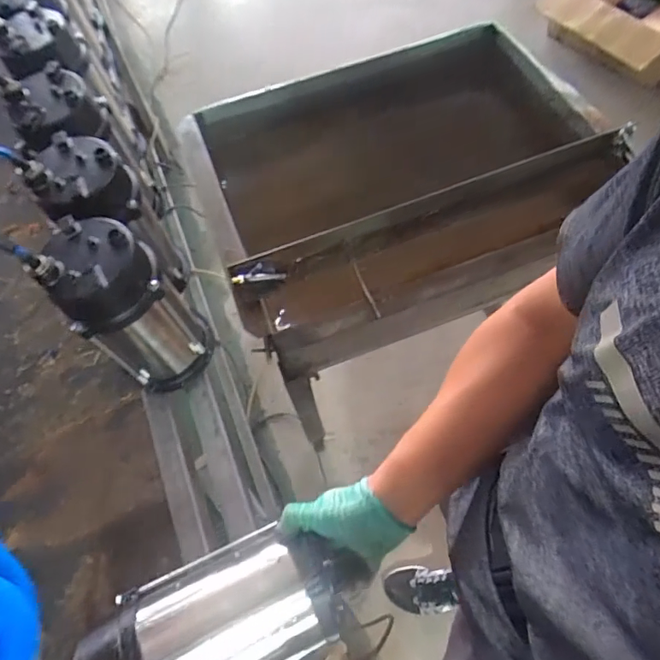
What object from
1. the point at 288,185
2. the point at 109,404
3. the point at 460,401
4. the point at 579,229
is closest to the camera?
the point at 579,229

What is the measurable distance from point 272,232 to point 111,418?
494 mm

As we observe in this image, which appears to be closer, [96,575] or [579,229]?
[579,229]

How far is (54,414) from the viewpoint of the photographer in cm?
72.4

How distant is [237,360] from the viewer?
62.01 inches

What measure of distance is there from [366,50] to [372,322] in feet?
6.689

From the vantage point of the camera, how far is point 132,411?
70.7 centimetres

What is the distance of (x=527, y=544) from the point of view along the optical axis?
37.8 cm

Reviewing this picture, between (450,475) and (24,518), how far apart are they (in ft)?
1.900

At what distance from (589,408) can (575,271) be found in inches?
5.06

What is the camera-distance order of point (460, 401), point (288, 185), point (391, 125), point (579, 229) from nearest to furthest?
point (579, 229) < point (460, 401) < point (288, 185) < point (391, 125)

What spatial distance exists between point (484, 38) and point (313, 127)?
1.340 ft

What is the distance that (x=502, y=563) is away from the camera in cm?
41.9

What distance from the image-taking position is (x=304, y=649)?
1.672ft

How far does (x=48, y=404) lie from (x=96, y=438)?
0.103 meters

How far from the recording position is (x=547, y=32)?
6.316 ft

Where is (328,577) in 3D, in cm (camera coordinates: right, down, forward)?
(-0.1, 26.7, 52.1)

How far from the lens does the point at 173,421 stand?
0.727 metres

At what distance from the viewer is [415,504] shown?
48.6cm

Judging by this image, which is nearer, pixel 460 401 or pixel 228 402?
pixel 460 401

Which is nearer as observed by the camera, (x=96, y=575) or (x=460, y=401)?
(x=460, y=401)

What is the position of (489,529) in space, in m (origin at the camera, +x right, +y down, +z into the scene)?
(0.152, 0.191, 0.461)

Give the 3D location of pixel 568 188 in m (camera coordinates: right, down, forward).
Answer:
(0.427, -0.254, 0.867)
